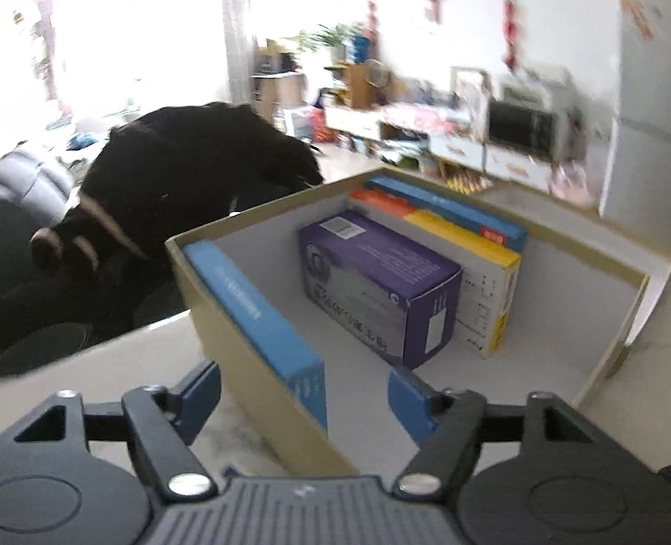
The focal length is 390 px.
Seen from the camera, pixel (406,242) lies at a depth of 0.34 m.
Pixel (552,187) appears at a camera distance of 1.80 m.
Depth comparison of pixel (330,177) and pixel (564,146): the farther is pixel (330,177).
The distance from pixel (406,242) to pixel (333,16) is 3.74 m.
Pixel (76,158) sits 2.29 m from the camera.
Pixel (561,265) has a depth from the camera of 0.28 m.
